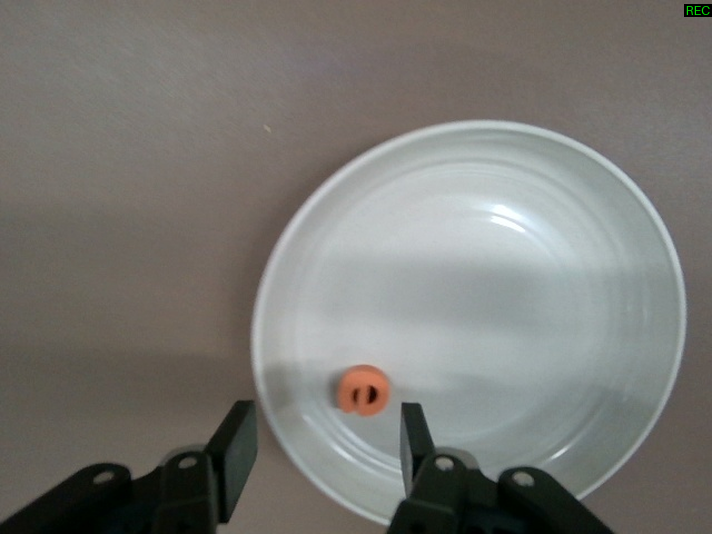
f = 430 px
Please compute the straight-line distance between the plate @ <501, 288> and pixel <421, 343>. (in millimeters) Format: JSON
{"answer_mm": 47}

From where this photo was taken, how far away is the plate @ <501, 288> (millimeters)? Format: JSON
{"answer_mm": 208}

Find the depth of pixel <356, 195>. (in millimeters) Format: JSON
{"answer_mm": 190}

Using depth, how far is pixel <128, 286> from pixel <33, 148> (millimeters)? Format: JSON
{"answer_mm": 75}

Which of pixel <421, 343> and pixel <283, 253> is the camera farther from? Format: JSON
{"answer": "pixel <421, 343>"}

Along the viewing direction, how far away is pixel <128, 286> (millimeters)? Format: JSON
{"answer_mm": 208}

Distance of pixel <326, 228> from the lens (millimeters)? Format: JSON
{"answer_mm": 192}

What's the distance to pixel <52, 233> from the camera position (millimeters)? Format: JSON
{"answer_mm": 202}

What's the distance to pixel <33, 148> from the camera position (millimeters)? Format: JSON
{"answer_mm": 195}

